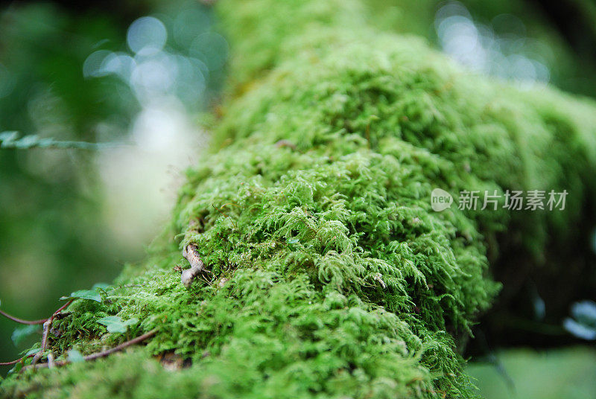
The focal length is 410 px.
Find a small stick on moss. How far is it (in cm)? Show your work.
Location: (100, 353)
Edge pixels: (22, 368), (156, 331)
Apparent size = sqrt((156 - 22)**2 + (368 - 331)**2) = 139 px
Physical size ~ 7.6 cm
Distance = focal length * physical size / apparent size = 410 * 7.6 / 139 = 22.4 cm
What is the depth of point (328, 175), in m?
0.308
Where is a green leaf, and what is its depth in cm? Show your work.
Location: (117, 323)
Edge pixels: (97, 321), (137, 322)
Apparent size = sqrt((137 - 97)**2 + (322 - 321)**2) = 40 px
Physical size ~ 2.3 cm
Distance = focal length * physical size / apparent size = 410 * 2.3 / 40 = 23.6 cm
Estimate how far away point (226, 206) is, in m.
0.300
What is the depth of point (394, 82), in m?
0.380
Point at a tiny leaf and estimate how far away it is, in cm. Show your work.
Location: (84, 295)
Edge pixels: (60, 298), (100, 295)
Apparent size = sqrt((100 - 60)**2 + (298 - 295)**2) = 40 px
Physical size ~ 2.6 cm
Distance = focal length * physical size / apparent size = 410 * 2.6 / 40 = 26.6 cm
